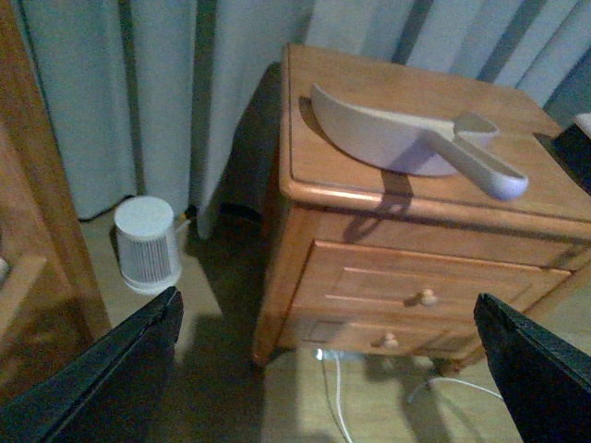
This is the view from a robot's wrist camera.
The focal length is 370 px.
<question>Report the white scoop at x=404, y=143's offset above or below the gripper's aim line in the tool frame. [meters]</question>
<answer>down 0.05 m</answer>
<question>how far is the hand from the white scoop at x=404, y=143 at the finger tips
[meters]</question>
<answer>0.31 m</answer>
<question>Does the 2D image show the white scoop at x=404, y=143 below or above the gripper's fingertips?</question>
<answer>above</answer>
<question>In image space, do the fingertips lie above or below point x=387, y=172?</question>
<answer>below</answer>
